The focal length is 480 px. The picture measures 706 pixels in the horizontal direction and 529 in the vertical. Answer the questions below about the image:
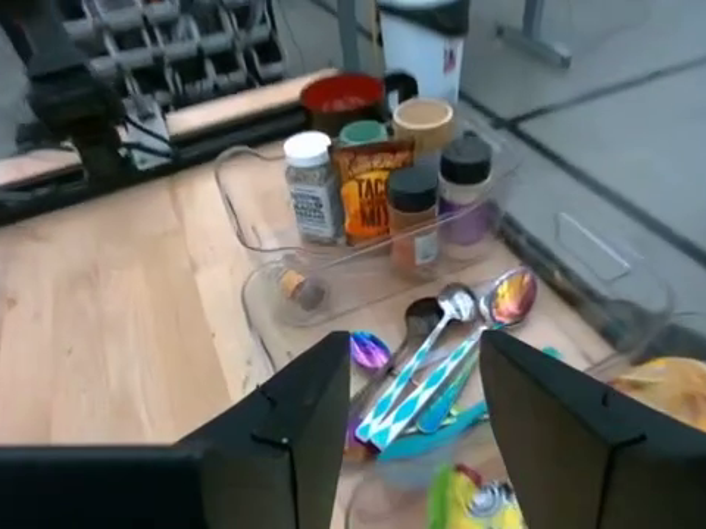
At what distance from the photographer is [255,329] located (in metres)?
0.441

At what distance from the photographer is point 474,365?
0.389 m

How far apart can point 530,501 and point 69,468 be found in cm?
7.3

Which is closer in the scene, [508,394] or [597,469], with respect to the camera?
[597,469]

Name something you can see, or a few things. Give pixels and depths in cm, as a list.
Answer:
- spoons (441, 373): 37.3 cm

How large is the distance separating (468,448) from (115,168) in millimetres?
545

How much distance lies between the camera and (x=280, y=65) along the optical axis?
86.77 inches

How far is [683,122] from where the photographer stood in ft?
6.978

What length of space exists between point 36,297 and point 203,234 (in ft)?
0.592

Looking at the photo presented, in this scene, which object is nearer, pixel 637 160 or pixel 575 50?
pixel 637 160

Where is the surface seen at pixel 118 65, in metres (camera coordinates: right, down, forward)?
(-0.950, -0.808, 1.944)

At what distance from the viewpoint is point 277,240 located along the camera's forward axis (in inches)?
20.80

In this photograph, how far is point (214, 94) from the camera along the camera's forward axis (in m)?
2.151

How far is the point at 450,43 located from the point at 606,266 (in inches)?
78.52

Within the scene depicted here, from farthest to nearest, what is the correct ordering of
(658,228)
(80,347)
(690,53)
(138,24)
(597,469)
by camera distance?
1. (690,53)
2. (138,24)
3. (658,228)
4. (80,347)
5. (597,469)

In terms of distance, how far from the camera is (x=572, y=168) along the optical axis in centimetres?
197.9

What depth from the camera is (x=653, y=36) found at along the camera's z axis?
2.822 meters

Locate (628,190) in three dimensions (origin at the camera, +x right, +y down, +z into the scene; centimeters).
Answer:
(109.4, -29.5, 183.6)
